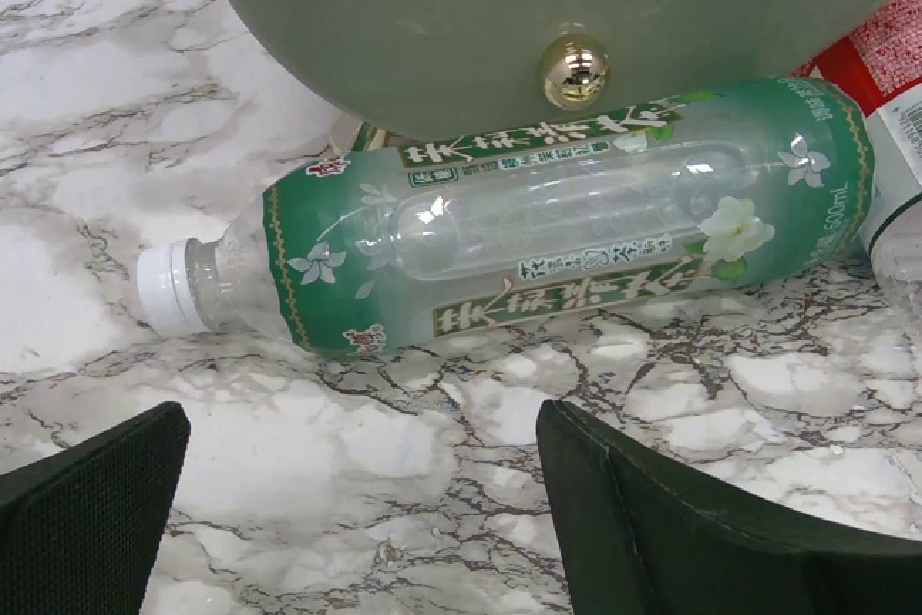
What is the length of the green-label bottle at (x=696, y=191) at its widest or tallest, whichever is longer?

It's about 21.6 centimetres long.

